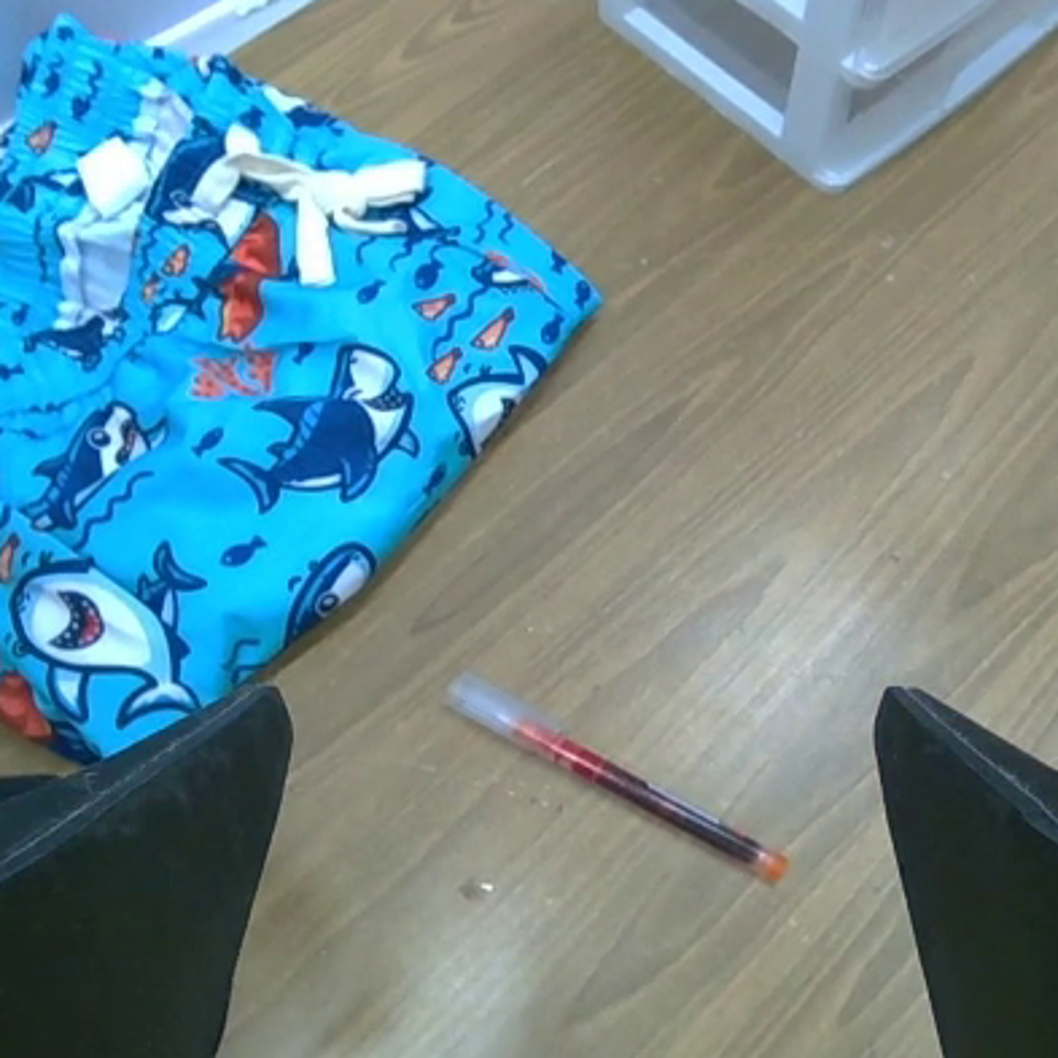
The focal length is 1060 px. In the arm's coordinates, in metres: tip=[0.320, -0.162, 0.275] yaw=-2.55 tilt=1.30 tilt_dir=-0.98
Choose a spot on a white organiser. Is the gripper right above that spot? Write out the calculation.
White organiser: at (835, 36)
Where the gripper would land: (612, 926)
Gap right in the picture ~ 0.093 m
Gap up in the picture ~ 0.339 m
Picture right, in the arm's axes = (cos(yaw), sin(yaw)) = (cos(-2.55), sin(-2.55)) = (-0.830, -0.558)
Picture up, in the arm's axes = (-sin(yaw), cos(yaw)) = (0.558, -0.830)
Move = gap right * picture right + gap up * picture up = 0.093 * (-0.830, -0.558) + 0.339 * (0.558, -0.830) = (0.112, -0.333) m
Target = tip + move = (0.320, -0.162) + (0.112, -0.333) = (0.432, -0.495) m
Length of the move = sqrt(0.112**2 + (-0.333)**2) = 0.351 m
Lined up (within 0.02 m)? 0.351 >= 0.02, so no
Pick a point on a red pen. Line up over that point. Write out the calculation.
Red pen: at (475, 695)
Where the gripper would land: (612, 926)
Gap right in the picture ~ -0.052 m
Gap up in the picture ~ 0.083 m
Picture right, in the arm's axes = (cos(yaw), sin(yaw)) = (cos(-2.55), sin(-2.55)) = (-0.830, -0.558)
Picture up, in the arm's axes = (-sin(yaw), cos(yaw)) = (0.558, -0.830)
Move = gap right * picture right + gap up * picture up = -0.052 * (-0.830, -0.558) + 0.083 * (0.558, -0.830) = (0.089, -0.040) m
Target = tip + move = (0.320, -0.162) + (0.089, -0.040) = (0.409, -0.202) m
Length of the move = sqrt(0.089**2 + (-0.040)**2) = 0.098 m
Already lined up (within 0.02 m)? 0.098 >= 0.02, so no
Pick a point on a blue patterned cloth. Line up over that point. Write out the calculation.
Blue patterned cloth: at (135, 399)
Where the gripper would land: (612, 926)
Gap right in the picture ~ -0.195 m
Gap up in the picture ~ 0.201 m
Picture right, in the arm's axes = (cos(yaw), sin(yaw)) = (cos(-2.55), sin(-2.55)) = (-0.830, -0.558)
Picture up, in the arm's axes = (-sin(yaw), cos(yaw)) = (0.558, -0.830)
Move = gap right * picture right + gap up * picture up = -0.195 * (-0.830, -0.558) + 0.201 * (0.558, -0.830) = (0.274, -0.058) m
Target = tip + move = (0.320, -0.162) + (0.274, -0.058) = (0.594, -0.220) m
Length of the move = sqrt(0.274**2 + (-0.058)**2) = 0.280 m
Already lined up (within 0.02 m)? 0.280 >= 0.02, so no
